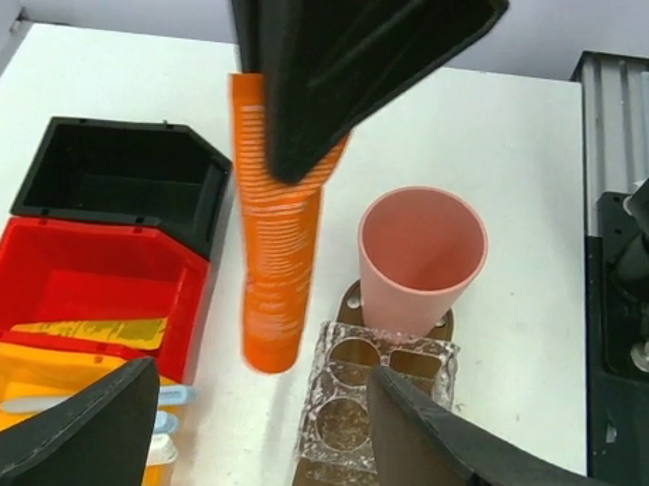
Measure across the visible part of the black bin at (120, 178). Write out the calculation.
Physical size ≈ 18.3 cm
Edges: (35, 156), (223, 198)
Size in pixels = √((223 − 35)² + (198 − 156)²) = 193 px
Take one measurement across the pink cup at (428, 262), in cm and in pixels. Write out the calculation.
Physical size ≈ 8.4 cm
Edges: (359, 262), (485, 262)
Size in pixels = 485 − 359 = 126 px
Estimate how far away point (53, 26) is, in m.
0.735
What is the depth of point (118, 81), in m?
0.683
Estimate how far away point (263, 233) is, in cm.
19.9
